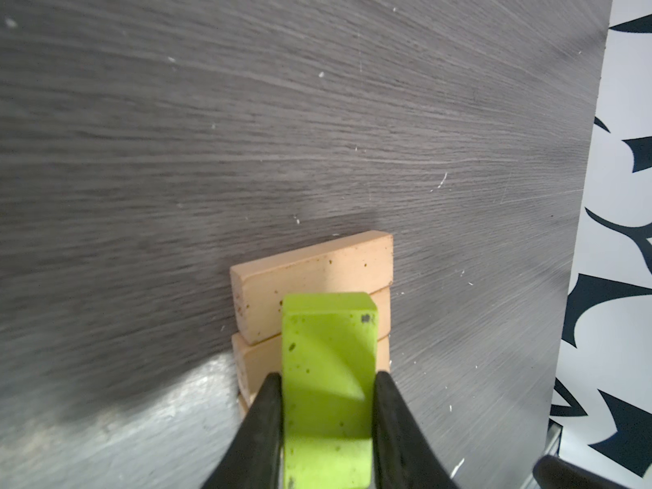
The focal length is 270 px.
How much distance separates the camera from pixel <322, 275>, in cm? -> From the viewpoint of this photo, pixel <322, 275> is 11.1 centimeters away.
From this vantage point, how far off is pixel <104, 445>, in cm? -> Relative to the camera, pixel <104, 445> sits at a depth of 8.9 centimeters.
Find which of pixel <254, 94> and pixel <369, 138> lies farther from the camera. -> Between pixel <254, 94> and pixel <369, 138>, the more distant from the lens is pixel <369, 138>.
